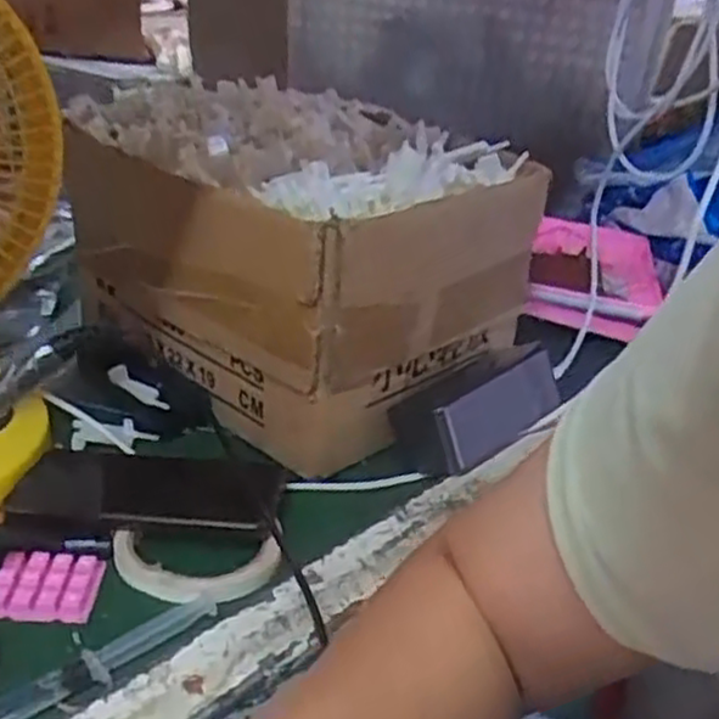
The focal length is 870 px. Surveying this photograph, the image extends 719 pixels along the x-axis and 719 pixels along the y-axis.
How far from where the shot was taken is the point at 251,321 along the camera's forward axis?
1.841 feet

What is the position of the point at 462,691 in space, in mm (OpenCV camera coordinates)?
(42, 135, 350)

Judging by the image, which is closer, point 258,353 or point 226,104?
point 258,353

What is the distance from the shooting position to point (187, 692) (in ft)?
1.36

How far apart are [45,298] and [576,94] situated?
64.6 cm

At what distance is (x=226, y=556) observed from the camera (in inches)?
20.57

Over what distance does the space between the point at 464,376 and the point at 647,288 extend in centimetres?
23.6

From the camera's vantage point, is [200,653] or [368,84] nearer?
[200,653]

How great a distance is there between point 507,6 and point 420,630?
2.469 feet

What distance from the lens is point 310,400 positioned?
56.1 centimetres

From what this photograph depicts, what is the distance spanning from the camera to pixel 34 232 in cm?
52.8

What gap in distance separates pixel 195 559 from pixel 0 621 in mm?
116

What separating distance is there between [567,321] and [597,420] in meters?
0.47

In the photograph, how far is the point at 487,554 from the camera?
0.39 meters

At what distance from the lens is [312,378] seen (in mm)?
554

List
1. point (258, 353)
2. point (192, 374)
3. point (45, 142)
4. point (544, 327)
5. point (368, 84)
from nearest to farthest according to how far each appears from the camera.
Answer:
point (45, 142) < point (258, 353) < point (192, 374) < point (544, 327) < point (368, 84)

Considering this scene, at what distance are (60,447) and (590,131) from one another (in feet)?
2.49

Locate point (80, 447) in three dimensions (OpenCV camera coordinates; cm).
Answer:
(-19.3, 6.1, 59.7)

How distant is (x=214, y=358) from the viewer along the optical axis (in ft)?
2.03

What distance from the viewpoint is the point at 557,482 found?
1.076 ft

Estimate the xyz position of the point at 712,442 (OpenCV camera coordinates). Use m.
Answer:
(0.102, 0.024, 0.256)

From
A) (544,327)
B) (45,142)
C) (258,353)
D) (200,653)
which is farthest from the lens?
(544,327)

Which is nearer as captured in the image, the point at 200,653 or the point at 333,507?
the point at 200,653
